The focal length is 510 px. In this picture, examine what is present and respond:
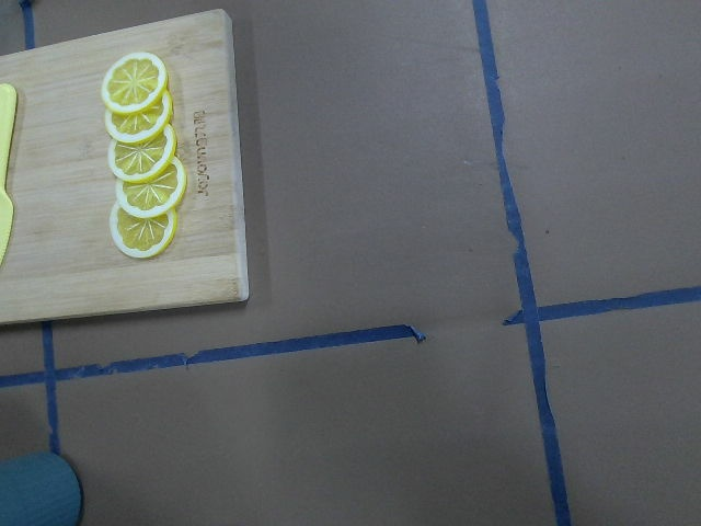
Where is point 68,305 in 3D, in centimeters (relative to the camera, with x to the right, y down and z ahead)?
(-23.4, 3.6, 41.8)

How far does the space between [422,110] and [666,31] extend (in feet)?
0.597

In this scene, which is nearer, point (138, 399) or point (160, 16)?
point (138, 399)

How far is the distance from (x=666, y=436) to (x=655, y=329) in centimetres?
7.2

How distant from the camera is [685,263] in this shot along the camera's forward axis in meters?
0.347

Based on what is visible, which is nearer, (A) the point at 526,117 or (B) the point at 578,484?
(B) the point at 578,484

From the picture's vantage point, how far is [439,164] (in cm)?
38.6

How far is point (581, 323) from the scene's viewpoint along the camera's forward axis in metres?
0.356

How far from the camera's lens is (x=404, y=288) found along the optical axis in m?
0.382

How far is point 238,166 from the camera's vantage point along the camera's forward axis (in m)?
0.408

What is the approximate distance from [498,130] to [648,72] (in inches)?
4.40

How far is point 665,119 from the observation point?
359 mm

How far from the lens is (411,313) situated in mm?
379

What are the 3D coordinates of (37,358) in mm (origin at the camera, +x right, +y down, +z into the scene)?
(-271, 84, 436)

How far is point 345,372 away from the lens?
1.263ft

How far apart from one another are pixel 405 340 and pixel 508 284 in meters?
0.086

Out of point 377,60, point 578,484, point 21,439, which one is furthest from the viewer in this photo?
point 21,439

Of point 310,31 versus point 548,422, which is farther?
point 310,31

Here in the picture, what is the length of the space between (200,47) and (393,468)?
1.200 ft

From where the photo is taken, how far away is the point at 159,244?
0.402 metres

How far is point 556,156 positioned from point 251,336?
0.269 metres

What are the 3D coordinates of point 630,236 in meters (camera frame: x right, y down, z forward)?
(0.196, -0.018, 0.356)

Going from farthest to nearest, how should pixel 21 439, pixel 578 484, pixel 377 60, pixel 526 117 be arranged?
pixel 21 439, pixel 377 60, pixel 526 117, pixel 578 484
